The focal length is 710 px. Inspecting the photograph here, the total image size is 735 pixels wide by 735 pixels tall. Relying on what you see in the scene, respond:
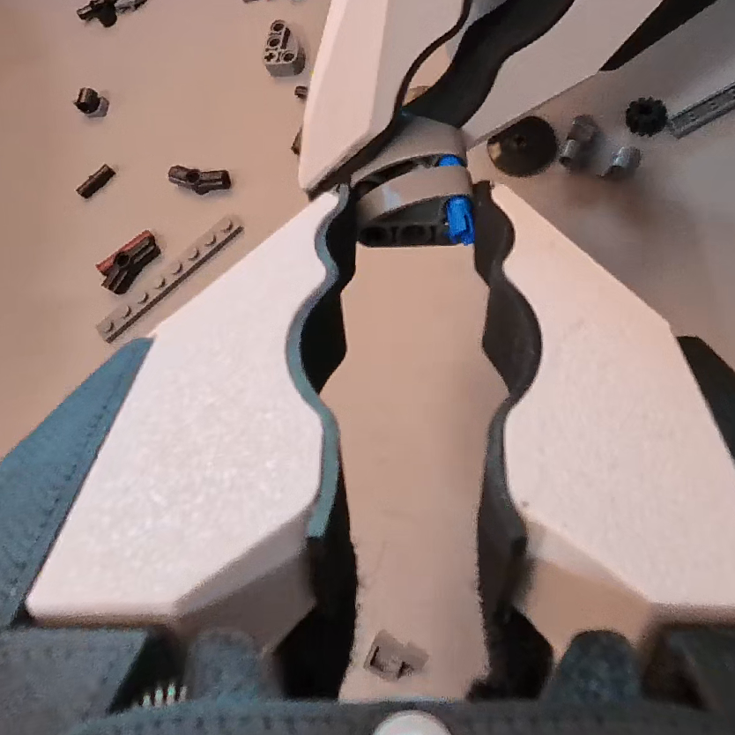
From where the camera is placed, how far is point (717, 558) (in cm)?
6.7

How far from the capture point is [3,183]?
310mm

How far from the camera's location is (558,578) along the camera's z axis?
0.228ft

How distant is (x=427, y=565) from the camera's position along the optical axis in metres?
0.215
